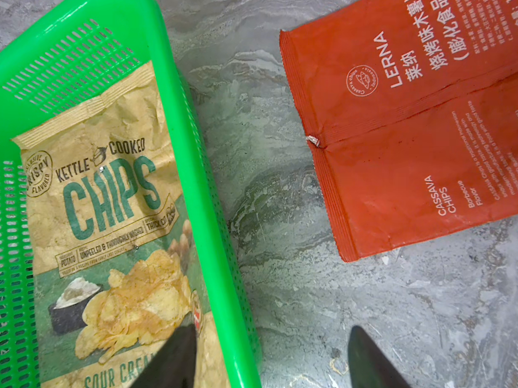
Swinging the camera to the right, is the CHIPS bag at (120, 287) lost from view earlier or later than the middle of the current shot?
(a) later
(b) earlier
(b) earlier
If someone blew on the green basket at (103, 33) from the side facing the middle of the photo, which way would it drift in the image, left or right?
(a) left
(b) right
(a) left
